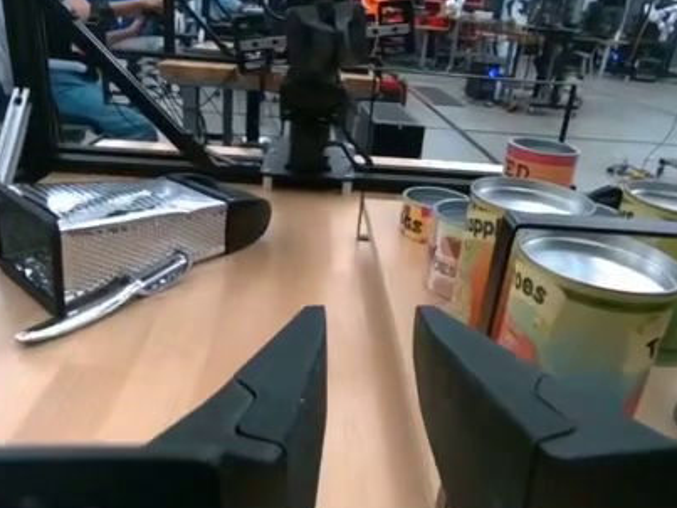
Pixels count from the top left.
Prompt: Straight-line distance, the spot at pixel [272, 253] to the spot at pixel [614, 342] in m?
Response: 0.383 m

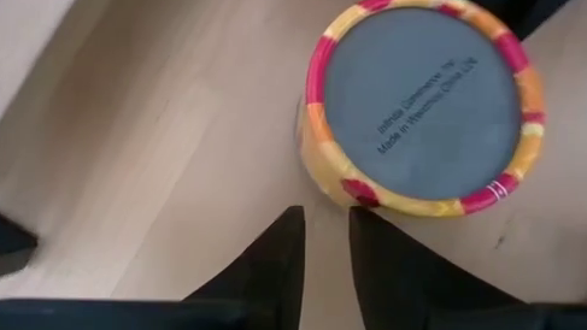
Prompt: Straight-line distance, the spot at pixel [338, 264] to the spot at pixel [106, 127] in m?
Response: 0.092 m

